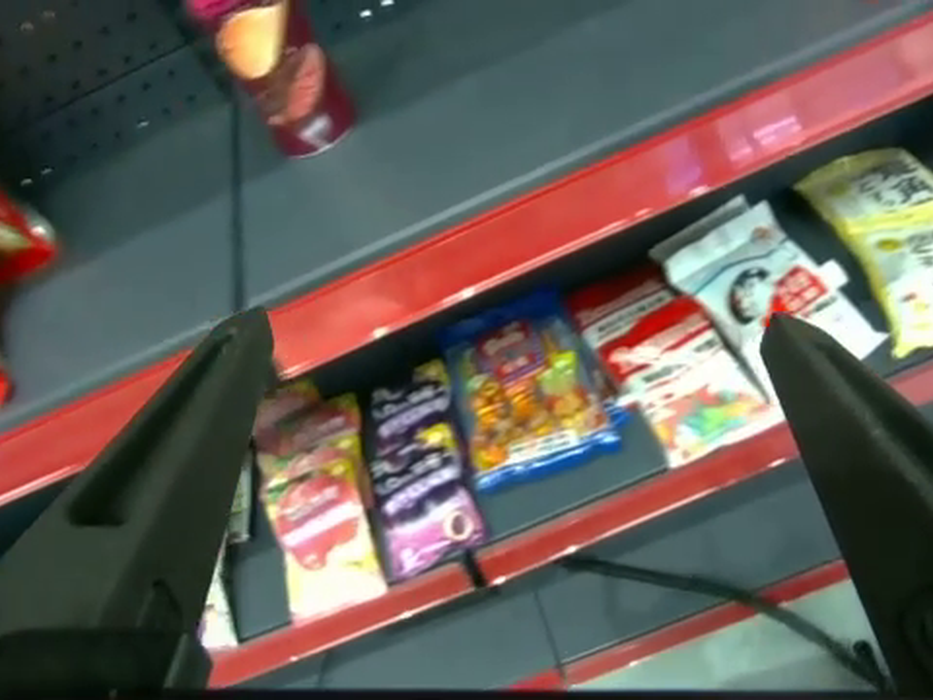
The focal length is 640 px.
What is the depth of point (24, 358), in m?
0.419
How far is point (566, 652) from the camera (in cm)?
96.2
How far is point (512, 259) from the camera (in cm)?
36.1
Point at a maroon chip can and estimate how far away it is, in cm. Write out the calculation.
Pixel: (273, 57)
Endpoints: (242, 84), (312, 38)
Apparent size = √((312 − 242)² + (84 − 38)²) = 84 px
Actual size ≈ 5.3 cm
Distance = focal length × actual size / apparent size = 640 × 5.3 / 84 = 40.4 cm
